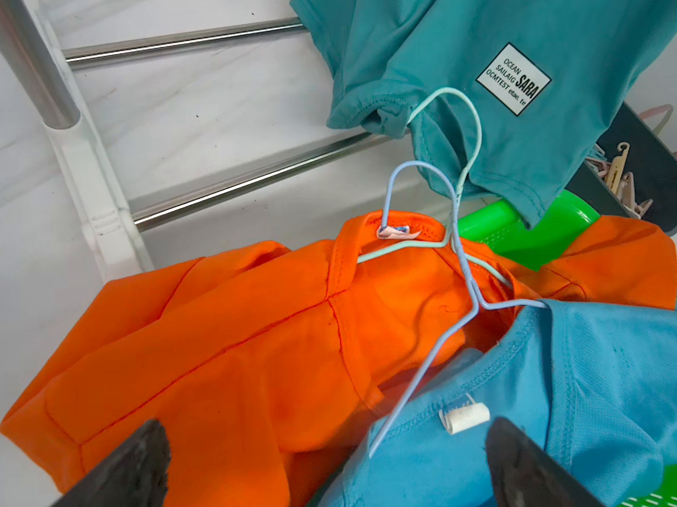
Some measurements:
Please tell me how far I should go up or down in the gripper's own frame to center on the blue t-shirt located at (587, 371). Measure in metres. 0.089 metres down
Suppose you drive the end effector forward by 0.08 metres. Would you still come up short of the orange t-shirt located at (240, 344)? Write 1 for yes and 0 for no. 0
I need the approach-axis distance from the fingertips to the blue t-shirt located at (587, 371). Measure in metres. 0.109 metres
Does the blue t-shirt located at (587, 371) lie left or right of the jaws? Right
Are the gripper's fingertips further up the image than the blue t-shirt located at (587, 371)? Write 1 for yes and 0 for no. 0
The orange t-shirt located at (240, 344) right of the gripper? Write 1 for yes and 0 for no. 0
